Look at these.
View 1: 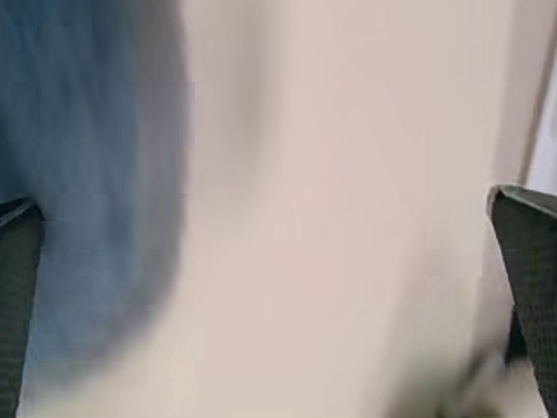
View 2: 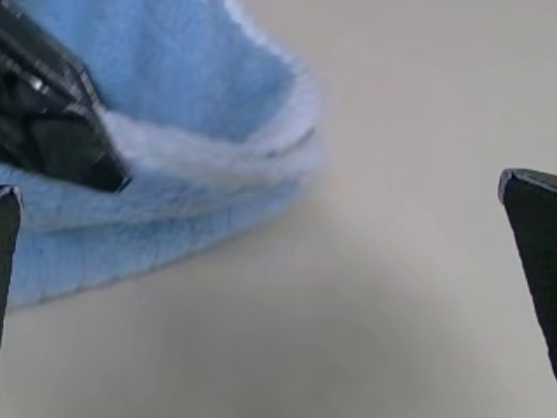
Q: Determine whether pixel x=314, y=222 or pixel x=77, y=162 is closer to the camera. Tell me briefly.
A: That's pixel x=77, y=162.
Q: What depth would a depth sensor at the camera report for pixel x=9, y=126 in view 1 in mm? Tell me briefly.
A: That's 95mm.
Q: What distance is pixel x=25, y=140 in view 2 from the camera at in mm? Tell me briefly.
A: 132mm from the camera.
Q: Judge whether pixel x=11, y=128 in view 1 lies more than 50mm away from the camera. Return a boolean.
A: True
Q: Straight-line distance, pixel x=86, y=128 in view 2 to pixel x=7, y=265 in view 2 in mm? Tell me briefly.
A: Around 41mm.
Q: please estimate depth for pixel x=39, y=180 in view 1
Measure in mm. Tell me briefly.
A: Pixel x=39, y=180 in view 1 sits about 100mm away.
